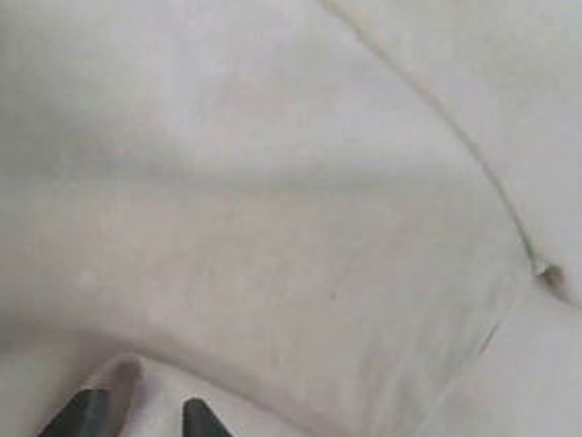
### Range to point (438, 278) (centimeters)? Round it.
I'd say 23 cm.

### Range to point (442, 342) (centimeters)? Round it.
I'd say 24 cm.

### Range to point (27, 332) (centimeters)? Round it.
I'd say 16 cm.

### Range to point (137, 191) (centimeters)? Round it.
I'd say 17 cm.

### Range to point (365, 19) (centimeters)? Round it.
I'd say 19 cm.

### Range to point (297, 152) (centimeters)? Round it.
I'd say 18 cm.

